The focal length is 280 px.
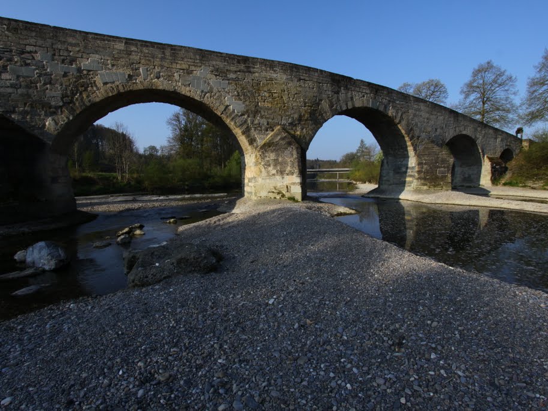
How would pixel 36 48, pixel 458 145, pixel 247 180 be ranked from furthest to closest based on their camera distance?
pixel 458 145 → pixel 247 180 → pixel 36 48

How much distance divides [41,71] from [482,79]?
1209 inches

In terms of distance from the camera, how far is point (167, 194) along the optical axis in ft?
71.3

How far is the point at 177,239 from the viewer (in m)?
6.17

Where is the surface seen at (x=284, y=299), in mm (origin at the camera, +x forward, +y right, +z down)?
(3024, 105, 1003)

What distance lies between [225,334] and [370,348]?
1198 millimetres

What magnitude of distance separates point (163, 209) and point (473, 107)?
2753 cm

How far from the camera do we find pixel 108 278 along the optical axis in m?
4.38

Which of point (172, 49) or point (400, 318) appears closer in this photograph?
point (400, 318)

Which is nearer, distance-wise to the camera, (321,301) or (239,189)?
(321,301)

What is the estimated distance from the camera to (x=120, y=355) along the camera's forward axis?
87.2 inches

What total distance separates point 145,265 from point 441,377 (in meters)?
3.55

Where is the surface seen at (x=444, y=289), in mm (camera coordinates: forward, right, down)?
(3185, 1879, 925)

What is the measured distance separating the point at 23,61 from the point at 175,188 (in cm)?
1509

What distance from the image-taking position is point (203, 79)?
9.63 metres

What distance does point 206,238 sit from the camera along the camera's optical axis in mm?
5904

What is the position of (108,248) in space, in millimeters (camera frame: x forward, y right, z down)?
(6255, -3681, 963)

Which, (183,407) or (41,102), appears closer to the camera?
(183,407)

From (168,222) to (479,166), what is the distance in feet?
71.0

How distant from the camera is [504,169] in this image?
808 inches

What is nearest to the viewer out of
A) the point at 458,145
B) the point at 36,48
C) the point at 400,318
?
the point at 400,318

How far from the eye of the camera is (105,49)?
8.47m

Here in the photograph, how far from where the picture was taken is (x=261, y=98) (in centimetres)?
1049
